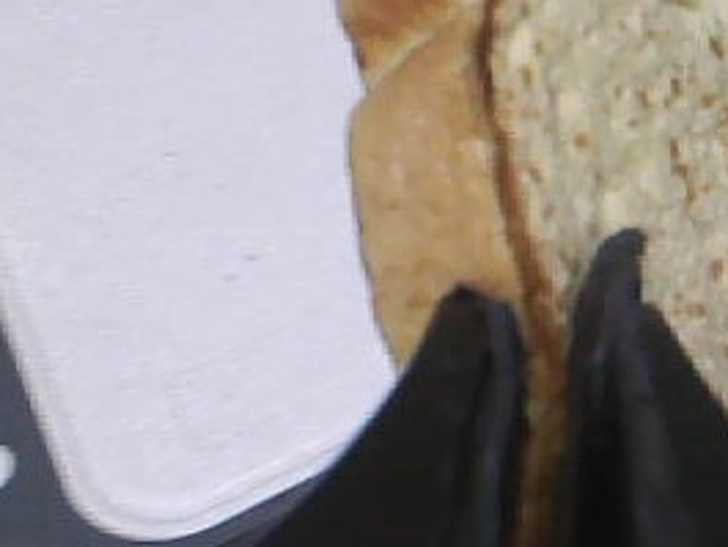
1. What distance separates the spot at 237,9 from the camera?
46.9 centimeters from the camera.
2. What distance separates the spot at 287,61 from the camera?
45.1 centimeters from the camera.
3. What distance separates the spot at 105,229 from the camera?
41.3 centimeters from the camera.
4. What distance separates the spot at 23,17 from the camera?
47.7 centimeters from the camera.
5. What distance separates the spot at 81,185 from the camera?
42.5 centimeters from the camera.
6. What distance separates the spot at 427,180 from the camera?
13.1 centimeters from the camera.
